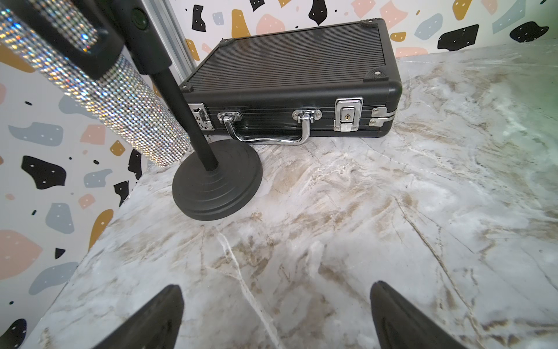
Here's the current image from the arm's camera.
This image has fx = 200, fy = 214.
[INFO] the black flat case near (290, 69) side relative to gripper (left/right): right
[INFO] the glittery microphone near (120, 103) side relative to gripper (left/right): left
[INFO] Image vertical correction to aim the fingers at the glittery microphone near (120, 103): up
